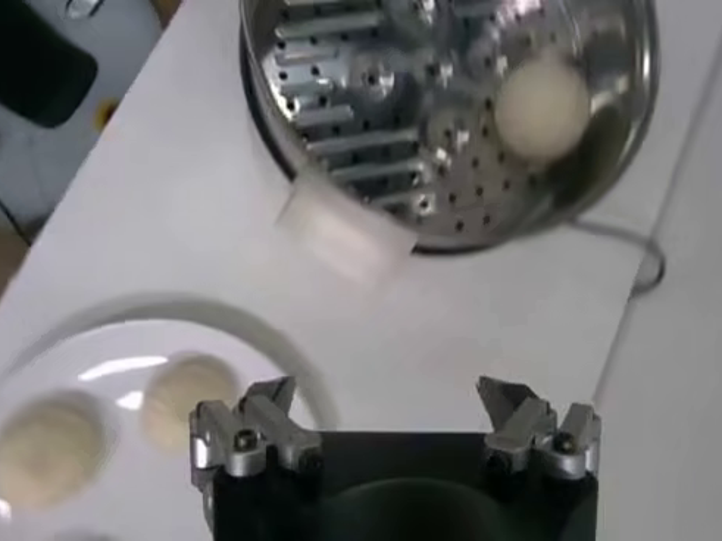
1. Taking depth into account, what's the distance between the spot at pixel <74, 55> and the baozi located at <541, 102>? Answer in cm. Number only.
92.6
2. Taking depth into account, what's the distance between the spot at pixel <419, 510> and the spot at pixel <234, 110>? Answer in cm. Number only.
45.3
3. Taking depth into account, what's the distance between the spot at pixel <63, 352> and the spot at pixel <512, 503>? Answer in cm. Number only.
41.3
